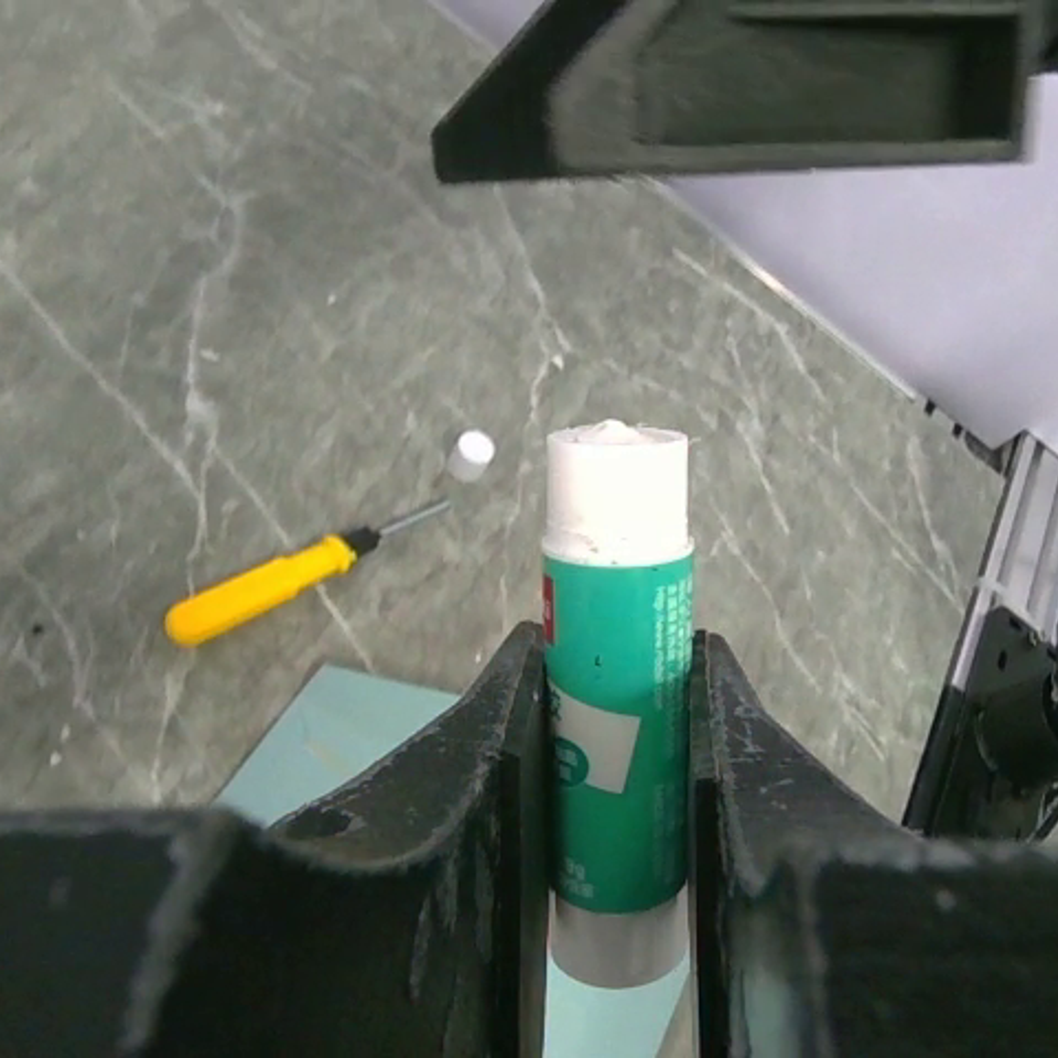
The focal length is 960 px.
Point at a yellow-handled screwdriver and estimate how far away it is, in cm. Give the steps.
Pixel: (267, 585)
Endpoints: (169, 632), (448, 501)
Size in pixels = √((448 - 169)² + (632 - 501)²) = 308 px
Real size ≈ 14.8 cm
Depth = focal length · real size / size in pixels = 960 · 14.8 / 308 = 46.1 cm
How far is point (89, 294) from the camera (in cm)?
46.2
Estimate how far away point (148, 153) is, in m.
0.51
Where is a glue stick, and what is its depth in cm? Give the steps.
Pixel: (618, 549)
Endpoints: (549, 704), (684, 704)
Size in pixels = 684 - 549 = 135 px
Real size ≈ 1.6 cm
Depth = focal length · real size / size in pixels = 960 · 1.6 / 135 = 11.4 cm
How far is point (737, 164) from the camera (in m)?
0.16
